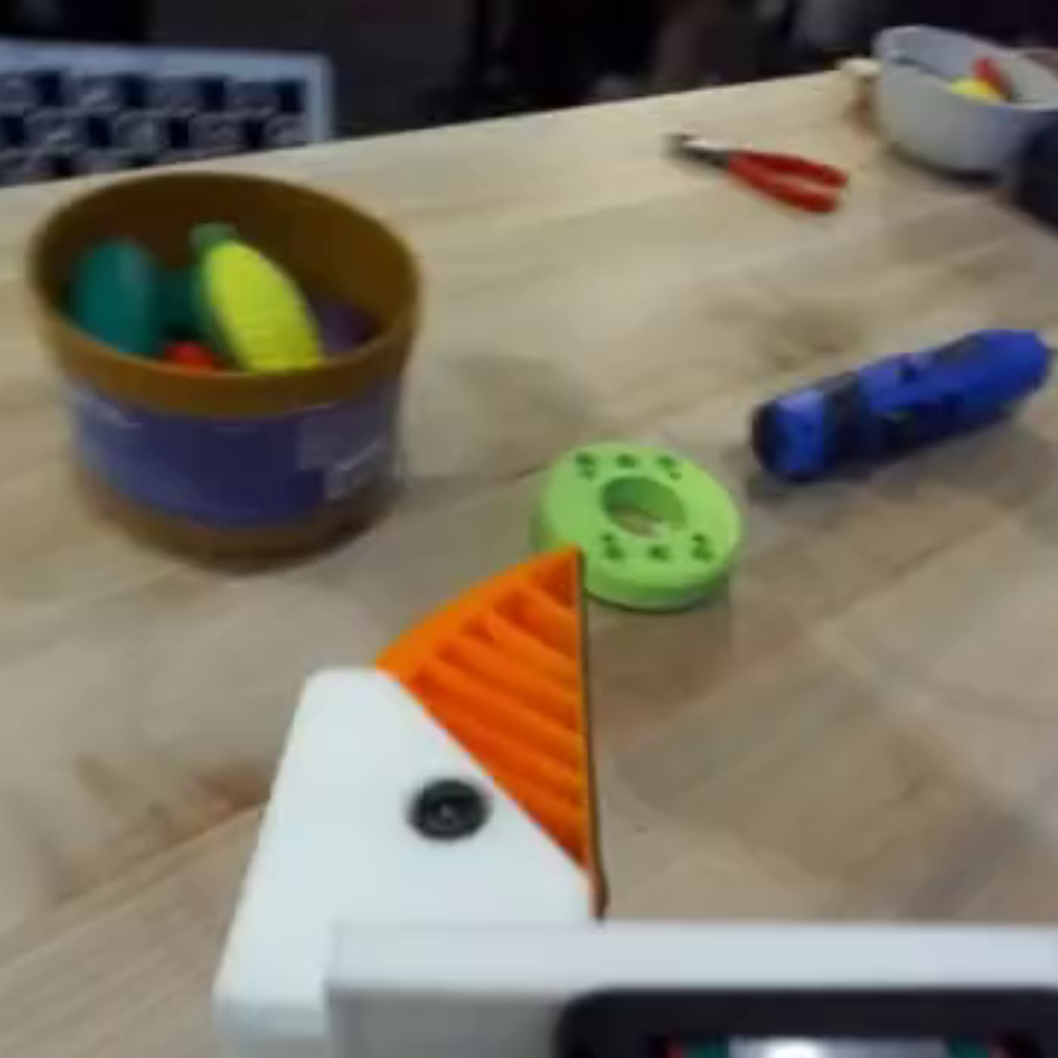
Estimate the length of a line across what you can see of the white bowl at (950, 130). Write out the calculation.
Actual size: about 12.2 cm
Edge pixels: (879, 77), (1035, 129)
Size in the image = sqrt((1035 - 879)^2 + (129 - 77)^2) = 164 px
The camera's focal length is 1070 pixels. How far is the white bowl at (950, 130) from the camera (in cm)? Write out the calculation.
Depth = focal length * actual size / size in the image = 1070 * 12.2 / 164 = 79.6 cm
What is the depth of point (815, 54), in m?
2.69
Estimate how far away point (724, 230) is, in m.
0.71
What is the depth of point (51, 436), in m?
0.45
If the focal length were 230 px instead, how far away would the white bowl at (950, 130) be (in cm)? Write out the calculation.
Depth = focal length * actual size / size in the image = 230 * 12.2 / 164 = 17.1 cm
